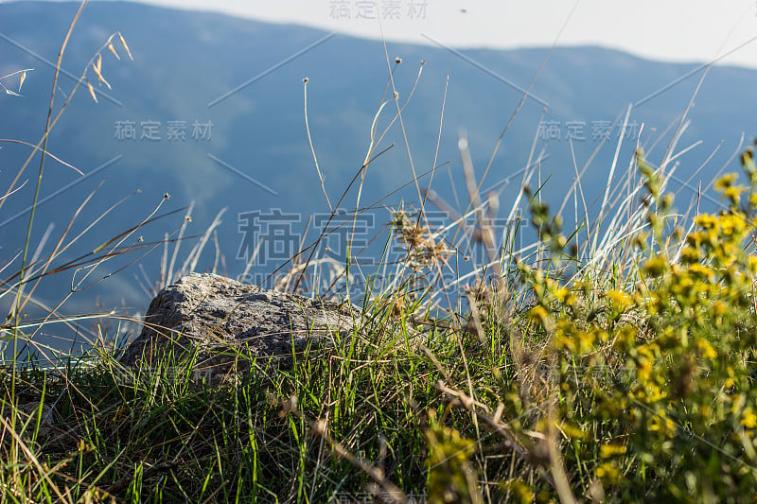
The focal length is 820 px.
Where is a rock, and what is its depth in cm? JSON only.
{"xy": [234, 324], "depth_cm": 125.1}
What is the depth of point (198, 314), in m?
1.27
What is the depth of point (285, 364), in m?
1.18
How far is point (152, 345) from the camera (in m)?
1.26
